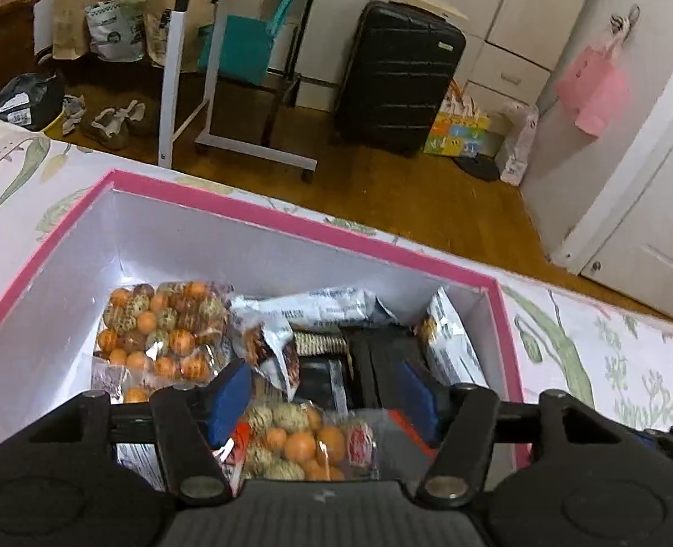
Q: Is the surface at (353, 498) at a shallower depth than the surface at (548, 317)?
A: yes
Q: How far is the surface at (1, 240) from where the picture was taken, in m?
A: approx. 0.303m
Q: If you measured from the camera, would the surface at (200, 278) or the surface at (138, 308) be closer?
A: the surface at (138, 308)
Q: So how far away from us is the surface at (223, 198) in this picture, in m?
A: approx. 0.258m
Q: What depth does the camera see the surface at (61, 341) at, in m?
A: approx. 0.230m
